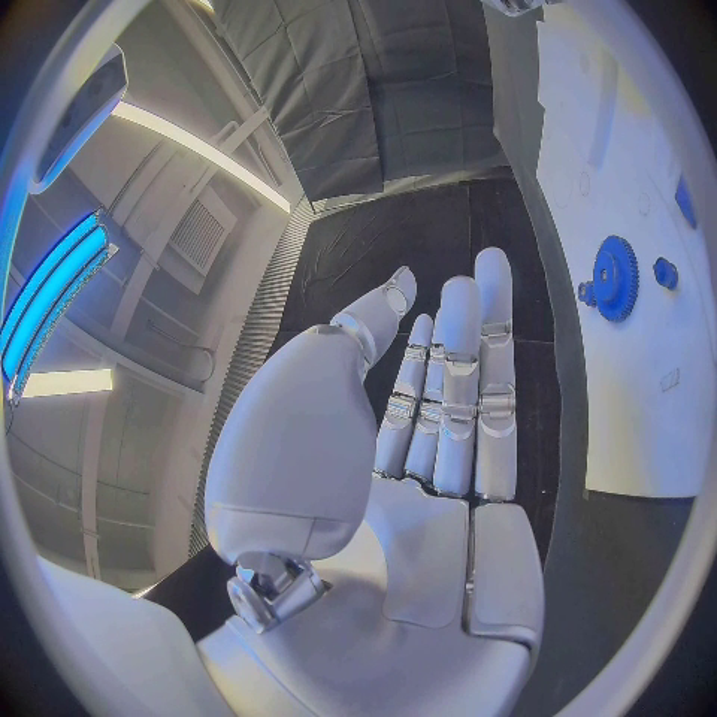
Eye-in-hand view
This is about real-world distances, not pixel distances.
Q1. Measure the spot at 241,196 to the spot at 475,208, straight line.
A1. 78.6 in.

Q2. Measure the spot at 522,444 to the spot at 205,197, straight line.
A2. 90.6 in.

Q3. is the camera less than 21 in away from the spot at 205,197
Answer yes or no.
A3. No.

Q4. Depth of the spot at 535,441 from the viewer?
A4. 18.8 in.

